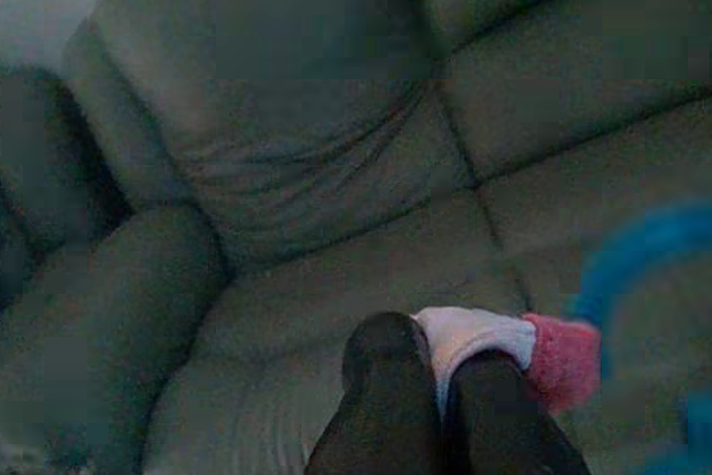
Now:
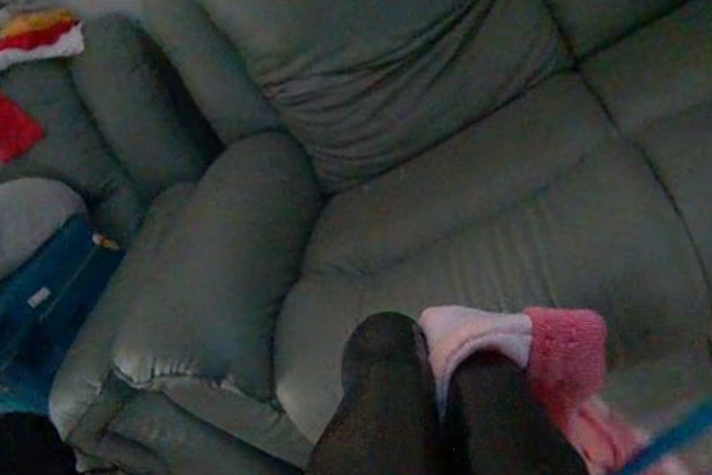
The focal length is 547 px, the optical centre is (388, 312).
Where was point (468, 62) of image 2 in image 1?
[379, 169]
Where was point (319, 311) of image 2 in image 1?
[202, 397]
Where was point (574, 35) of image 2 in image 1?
[475, 160]
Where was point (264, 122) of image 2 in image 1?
[175, 196]
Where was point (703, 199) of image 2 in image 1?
hidden
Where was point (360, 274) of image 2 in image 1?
[249, 361]
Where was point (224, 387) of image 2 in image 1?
[84, 471]
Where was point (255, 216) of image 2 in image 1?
[148, 291]
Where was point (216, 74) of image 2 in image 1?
[131, 143]
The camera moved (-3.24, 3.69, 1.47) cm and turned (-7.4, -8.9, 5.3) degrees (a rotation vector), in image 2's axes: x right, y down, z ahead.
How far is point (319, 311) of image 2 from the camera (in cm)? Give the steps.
In image 1: (202, 397)
Lens distortion: small
Without the rotation = (202, 397) rotated by (7.4, 8.9, -5.3) degrees = (299, 336)
Shift in y = 336 - 311 = 25 px
Pixels from centre = 336 - 312 = 24 px
Depth = (focal length * move down - pixels from centre * move ahead) / shift = (547 * 3.69 - 24 * 1.47) / 25 = (2018.43 - 35.28) / 25 = 1983.15 / 25 = 79.3 cm
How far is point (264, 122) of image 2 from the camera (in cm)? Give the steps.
In image 1: (175, 196)
Lens distortion: small
Without the rotation = (175, 196) rotated by (7.4, 8.9, -5.3) degrees = (250, 144)
Shift in y = 144 - 122 = 22 px
Pixels from centre = 144 - 312 = -168 px
Depth = (focal length * move down - pixels from centre * move ahead) / shift = (547 * 3.69 - (-168) * 1.47) / 22 = (2018.43 - (-246.96)) / 22 = 2265.39 / 22 = 103.0 cm
